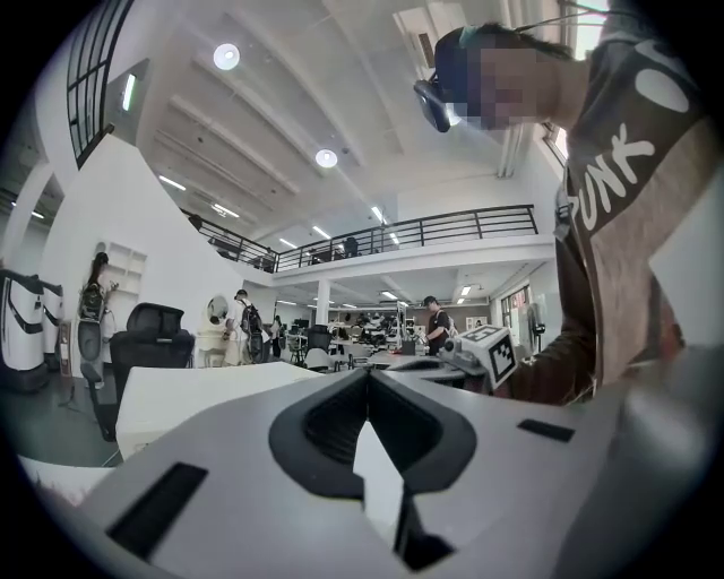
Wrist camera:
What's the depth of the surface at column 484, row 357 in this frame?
Approx. 18.5 centimetres
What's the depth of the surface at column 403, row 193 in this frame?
Approx. 501.5 centimetres
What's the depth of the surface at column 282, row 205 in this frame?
Approx. 613.2 centimetres
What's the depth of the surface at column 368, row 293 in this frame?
Approx. 647.8 centimetres
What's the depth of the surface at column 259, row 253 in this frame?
Approx. 580.9 centimetres
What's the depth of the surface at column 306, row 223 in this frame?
Approx. 675.9 centimetres
